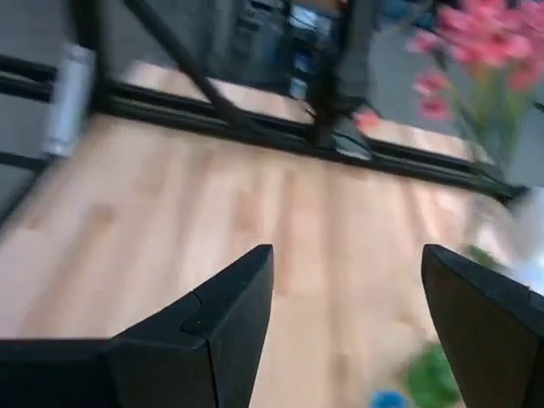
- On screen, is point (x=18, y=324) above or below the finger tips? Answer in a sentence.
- In the picture, point (x=18, y=324) is below the finger tips.
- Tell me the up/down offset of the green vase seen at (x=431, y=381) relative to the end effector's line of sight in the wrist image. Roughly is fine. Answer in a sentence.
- The up/down move of the end effector in its own frame that lines it up with the green vase seen at (x=431, y=381) is 248 mm down.
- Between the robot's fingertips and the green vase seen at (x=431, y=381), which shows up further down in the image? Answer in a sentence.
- The green vase seen at (x=431, y=381) is further down in the image.
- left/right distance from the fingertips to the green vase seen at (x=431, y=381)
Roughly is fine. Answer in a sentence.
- Measured sideways from the fingers, the position of the green vase seen at (x=431, y=381) is 100 mm right.
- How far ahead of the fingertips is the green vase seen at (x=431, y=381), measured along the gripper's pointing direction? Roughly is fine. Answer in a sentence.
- The along-axis distance from the fingertips to the green vase seen at (x=431, y=381) works out to 189 mm.
